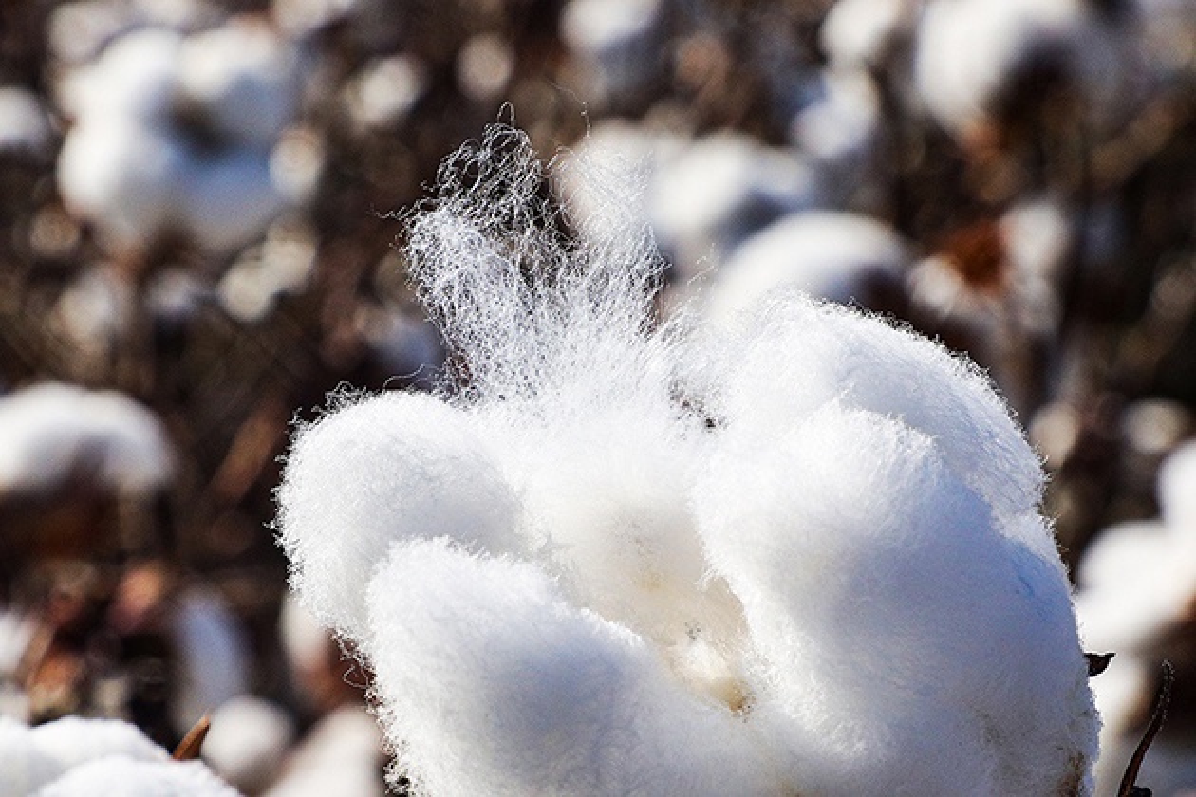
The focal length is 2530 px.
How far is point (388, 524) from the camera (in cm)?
30.0
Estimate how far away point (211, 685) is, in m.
0.515
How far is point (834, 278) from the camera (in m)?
0.538
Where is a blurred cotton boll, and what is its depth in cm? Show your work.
Location: (183, 137)
Endpoints: (65, 202), (300, 65)
Apparent span = √((300 − 65)² + (202 − 65)²) = 272 px
Real span ≈ 7.0 cm
Distance = focal length × real span / apparent span = 2530 × 7.0 / 272 = 65.1 cm
